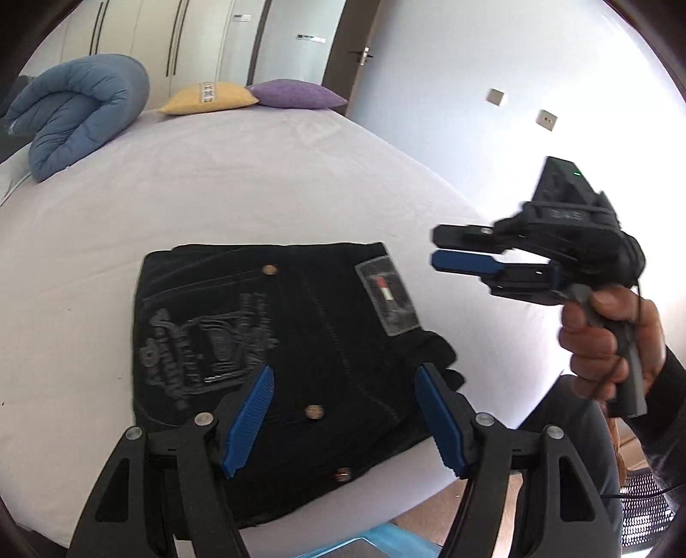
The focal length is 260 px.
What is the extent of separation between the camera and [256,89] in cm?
76.8

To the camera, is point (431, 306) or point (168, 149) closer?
point (431, 306)

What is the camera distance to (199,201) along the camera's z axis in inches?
13.01

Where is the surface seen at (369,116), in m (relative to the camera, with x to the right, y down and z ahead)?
(0.192, -1.375, 1.693)

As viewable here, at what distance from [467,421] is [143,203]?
46.2 centimetres

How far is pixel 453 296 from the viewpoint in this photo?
1.061ft

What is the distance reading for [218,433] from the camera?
0.217 ft

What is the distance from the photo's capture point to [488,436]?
6.3 cm

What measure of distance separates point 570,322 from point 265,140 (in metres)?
0.67

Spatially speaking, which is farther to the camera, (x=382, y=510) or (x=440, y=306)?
(x=440, y=306)

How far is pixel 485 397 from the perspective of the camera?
0.773 feet

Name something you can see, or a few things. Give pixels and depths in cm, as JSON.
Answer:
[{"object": "white bed", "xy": [257, 180], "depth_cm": 39.8}]

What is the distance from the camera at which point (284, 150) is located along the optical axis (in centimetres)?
51.2

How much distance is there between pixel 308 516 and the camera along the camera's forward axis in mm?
140

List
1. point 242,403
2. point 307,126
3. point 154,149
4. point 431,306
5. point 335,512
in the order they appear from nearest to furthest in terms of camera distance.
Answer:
point 242,403 → point 335,512 → point 431,306 → point 154,149 → point 307,126

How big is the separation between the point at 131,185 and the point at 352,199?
0.42 m

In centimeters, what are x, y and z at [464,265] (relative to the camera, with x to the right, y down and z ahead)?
(7.8, -1.8, 15.8)

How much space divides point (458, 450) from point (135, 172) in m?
0.63
